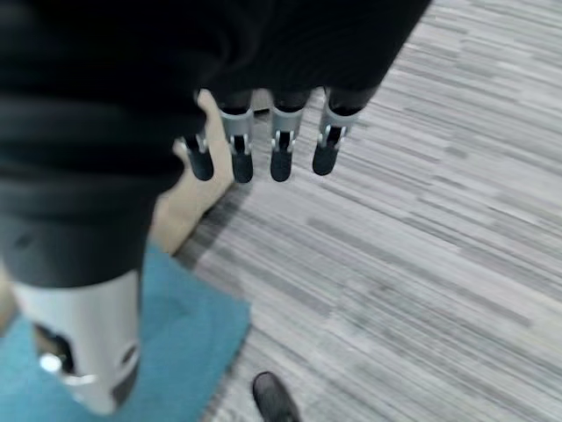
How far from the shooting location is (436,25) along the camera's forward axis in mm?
1118

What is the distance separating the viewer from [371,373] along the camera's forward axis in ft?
1.850

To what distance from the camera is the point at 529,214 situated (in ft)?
2.244

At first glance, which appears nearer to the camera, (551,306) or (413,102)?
(551,306)

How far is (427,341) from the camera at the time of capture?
578mm

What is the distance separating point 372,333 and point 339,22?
63.5 cm

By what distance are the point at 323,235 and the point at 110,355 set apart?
0.677m

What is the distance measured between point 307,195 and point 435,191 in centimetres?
33.9

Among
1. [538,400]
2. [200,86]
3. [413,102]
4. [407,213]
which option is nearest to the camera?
[200,86]

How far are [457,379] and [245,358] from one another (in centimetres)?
42.3

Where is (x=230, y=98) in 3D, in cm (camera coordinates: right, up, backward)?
(-1.6, 5.6, -12.2)

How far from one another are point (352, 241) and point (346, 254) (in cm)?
4.1

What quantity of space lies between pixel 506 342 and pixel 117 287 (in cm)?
75.4

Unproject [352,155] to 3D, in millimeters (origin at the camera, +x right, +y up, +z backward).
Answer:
(256, 209, -838)

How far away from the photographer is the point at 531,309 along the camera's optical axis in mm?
583

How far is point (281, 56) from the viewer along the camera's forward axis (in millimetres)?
73

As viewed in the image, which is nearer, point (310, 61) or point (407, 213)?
point (310, 61)

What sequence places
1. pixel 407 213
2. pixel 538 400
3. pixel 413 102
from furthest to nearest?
pixel 413 102, pixel 407 213, pixel 538 400

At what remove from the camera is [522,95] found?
877 mm

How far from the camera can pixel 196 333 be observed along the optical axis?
1.680 ft

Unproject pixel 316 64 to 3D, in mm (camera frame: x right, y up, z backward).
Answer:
(13, 44, -76)

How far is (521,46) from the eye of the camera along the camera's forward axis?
0.994 meters
